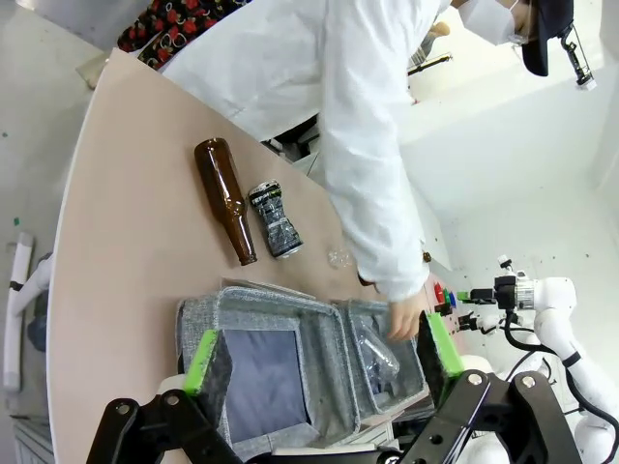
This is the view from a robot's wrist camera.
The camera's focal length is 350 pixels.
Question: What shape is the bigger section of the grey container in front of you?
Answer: Roughly rectangular

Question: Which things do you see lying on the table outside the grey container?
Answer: I see a brown bottle, a crushed dark can and a small clear object.

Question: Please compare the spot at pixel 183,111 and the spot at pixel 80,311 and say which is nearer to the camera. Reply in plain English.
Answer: The spot at pixel 80,311 is closer to the camera.

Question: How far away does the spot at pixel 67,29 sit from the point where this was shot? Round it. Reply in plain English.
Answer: Approximately 116 centimetres.

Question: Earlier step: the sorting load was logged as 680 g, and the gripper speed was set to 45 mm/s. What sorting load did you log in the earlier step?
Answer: The logged sorting load was 680 g.

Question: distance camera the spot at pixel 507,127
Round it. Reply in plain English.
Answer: Somewhere near 224 centimetres.

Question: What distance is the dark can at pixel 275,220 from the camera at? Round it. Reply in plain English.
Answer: Depth: 59 centimetres.

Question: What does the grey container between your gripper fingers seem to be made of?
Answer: It seems to be made of woven fabric.

